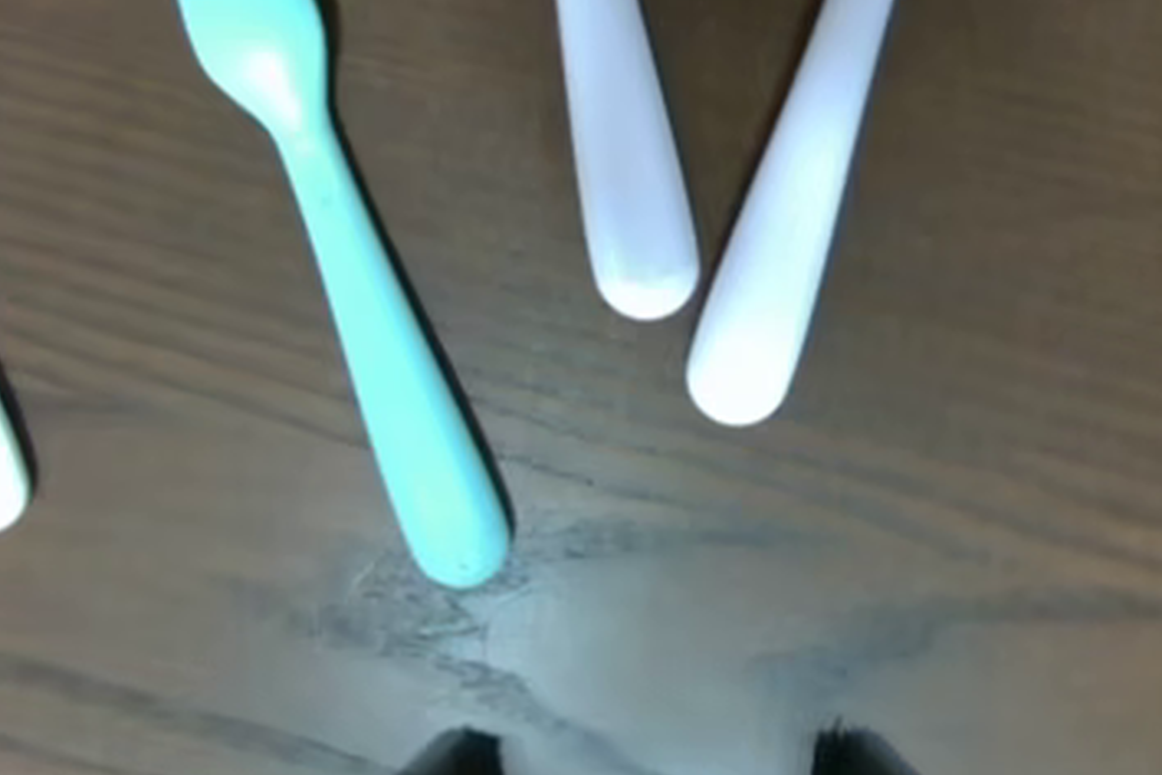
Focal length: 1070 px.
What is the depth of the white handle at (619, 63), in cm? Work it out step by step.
Physical size ~ 1.7 cm
Edges: (566, 73), (650, 58)
Size in pixels = sqrt((650 - 566)**2 + (73 - 58)**2) = 85 px
Distance = focal length * physical size / size in pixels = 1070 * 1.7 / 85 = 21.4 cm
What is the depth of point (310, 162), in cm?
21.7
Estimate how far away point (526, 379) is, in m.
0.231
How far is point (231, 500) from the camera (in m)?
0.236
